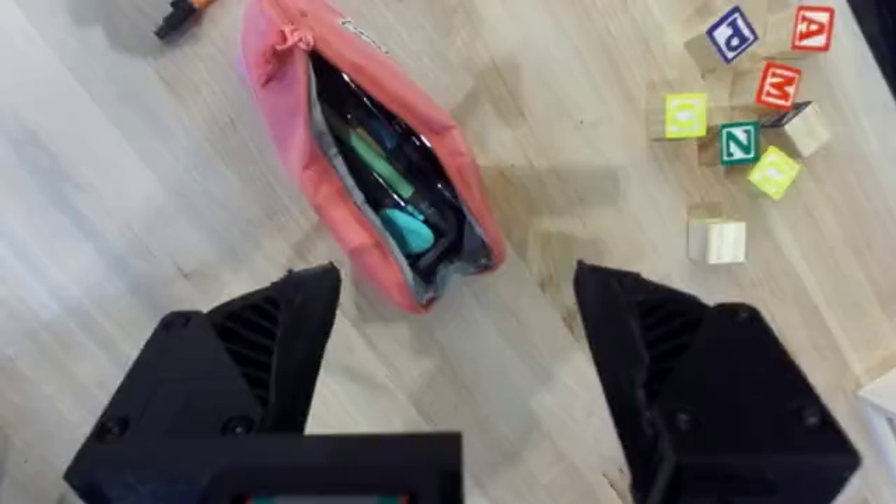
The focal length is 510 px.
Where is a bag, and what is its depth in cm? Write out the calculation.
Location: (287, 114)
Edge pixels: (300, 184), (427, 95)
Apparent size = √((427 - 300)² + (184 - 95)²) = 155 px
True size ≈ 9.1 cm
Distance = focal length × true size / apparent size = 510 × 9.1 / 155 = 29.9 cm
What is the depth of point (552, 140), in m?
0.387
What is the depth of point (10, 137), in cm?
35.5
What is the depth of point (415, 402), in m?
0.411
